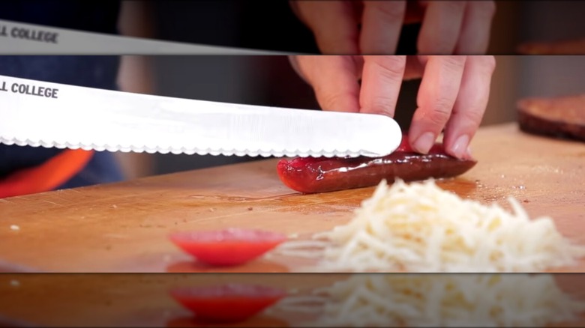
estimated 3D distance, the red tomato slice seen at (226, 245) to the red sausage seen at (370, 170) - 12.8 cm.
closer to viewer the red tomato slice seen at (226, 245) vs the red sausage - The red tomato slice.
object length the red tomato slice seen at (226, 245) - 4.5 cm.
